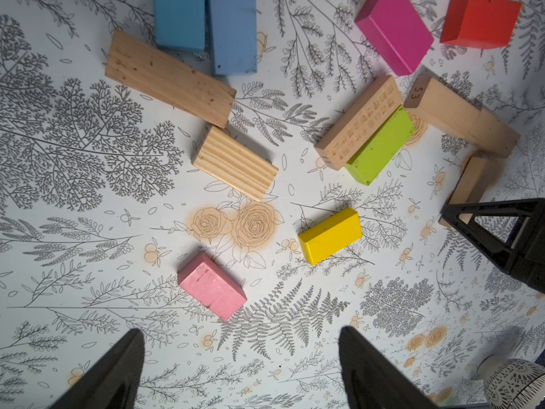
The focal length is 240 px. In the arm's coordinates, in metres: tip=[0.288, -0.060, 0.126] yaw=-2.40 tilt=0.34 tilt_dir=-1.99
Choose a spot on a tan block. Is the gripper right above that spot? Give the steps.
Tan block: pixel (140, 67)
Going straight down, the gripper lands at: (196, 225)
Gap right in the picture ≈ -0.029 m
Gap up in the picture ≈ 0.103 m
Picture right, in the arm's axes = (cos(yaw), sin(yaw)) = (cos(-2.40), sin(-2.40)) = (-0.737, -0.675)
Picture up, in the arm's axes = (-sin(yaw), cos(yaw)) = (0.675, -0.737)
Move = gap right · picture right + gap up · picture up = -0.029 · (-0.737, -0.675) + 0.103 · (0.675, -0.737) = (0.091, -0.056) m
Target = tip + move = (0.288, -0.060) + (0.091, -0.056) = (0.379, -0.116) m
Length of the move = √(0.091² + (-0.056)²) = 0.107 m
Lined up (within 0.02 m)? 0.107 ≥ 0.02, so no
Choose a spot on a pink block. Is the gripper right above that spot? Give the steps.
Pink block: pixel (390, 23)
Going straight down, the gripper lands at: (196, 225)
Gap right in the picture ≈ 0.142 m
Gap up in the picture ≈ 0.137 m
Picture right, in the arm's axes = (cos(yaw), sin(yaw)) = (cos(-2.40), sin(-2.40)) = (-0.737, -0.675)
Picture up, in the arm's axes = (-sin(yaw), cos(yaw)) = (0.675, -0.737)
Move = gap right · picture right + gap up · picture up = 0.142 · (-0.737, -0.675) + 0.137 · (0.675, -0.737) = (-0.012, -0.197) m
Target = tip + move = (0.288, -0.060) + (-0.012, -0.197) = (0.276, -0.257) m
Length of the move = √((-0.012)² + (-0.197)²) = 0.197 m
Lined up (within 0.02 m)? 0.197 ≥ 0.02, so no
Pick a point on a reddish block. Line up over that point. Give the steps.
Reddish block: pixel (481, 18)
Going straight down, the gripper lands at: (196, 225)
Gap right in the picture ≈ 0.229 m
Gap up in the picture ≈ 0.147 m
Picture right, in the arm's axes = (cos(yaw), sin(yaw)) = (cos(-2.40), sin(-2.40)) = (-0.737, -0.675)
Picture up, in the arm's axes = (-sin(yaw), cos(yaw)) = (0.675, -0.737)
Move = gap right · picture right + gap up · picture up = 0.229 · (-0.737, -0.675) + 0.147 · (0.675, -0.737) = (-0.070, -0.263) m
Target = tip + move = (0.288, -0.060) + (-0.070, -0.263) = (0.218, -0.323) m
Length of the move = √((-0.070)² + (-0.263)²) = 0.272 m
Already lined up (within 0.02 m)? 0.272 ≥ 0.02, so no
